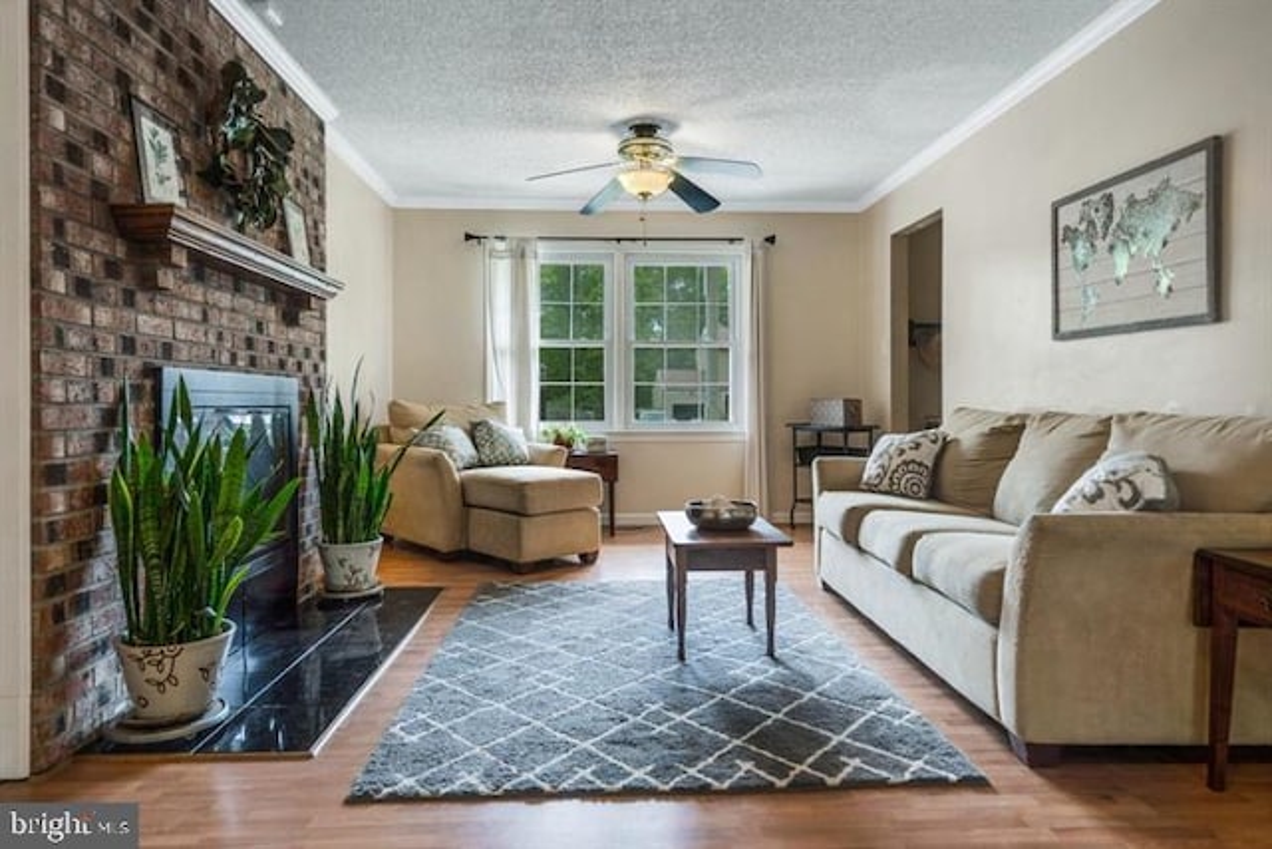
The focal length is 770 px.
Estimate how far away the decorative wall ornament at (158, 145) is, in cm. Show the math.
Opposite edges: (140, 99), (153, 203)
Physical span ≈ 32.9 cm
Span in pixels = sqrt((153 - 140)^2 + (203 - 99)^2) = 105 px
Depth = focal length * physical span / span in pixels = 770 * 32.9 / 105 = 241.3 cm
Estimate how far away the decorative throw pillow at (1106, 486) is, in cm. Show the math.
Opposite edges: (1055, 502), (1177, 500)
Physical span ≈ 35.6 cm
Span in pixels = sqrt((1177 - 1055)^2 + (502 - 500)^2) = 122 px
Depth = focal length * physical span / span in pixels = 770 * 35.6 / 122 = 224.7 cm
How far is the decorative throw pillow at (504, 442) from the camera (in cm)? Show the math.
Opposite edges: (473, 442), (527, 442)
Physical span ≈ 35.1 cm
Span in pixels = 527 - 473 = 54 px
Depth = focal length * physical span / span in pixels = 770 * 35.1 / 54 = 500.5 cm
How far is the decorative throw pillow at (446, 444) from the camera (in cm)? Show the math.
Opposite edges: (422, 430), (478, 463)
Physical span ≈ 40.0 cm
Span in pixels = sqrt((478 - 422)^2 + (463 - 430)^2) = 65 px
Depth = focal length * physical span / span in pixels = 770 * 40.0 / 65 = 473.8 cm
